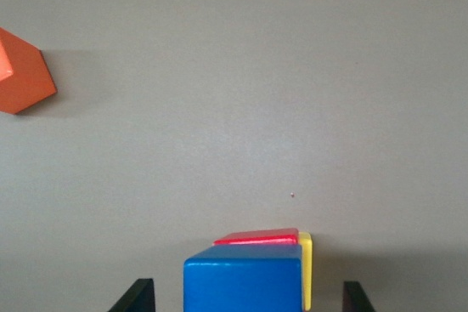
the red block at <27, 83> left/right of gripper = left
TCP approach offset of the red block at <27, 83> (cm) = 13.9
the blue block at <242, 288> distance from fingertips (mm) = 28
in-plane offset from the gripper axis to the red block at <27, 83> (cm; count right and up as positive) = (-20.5, 12.1)
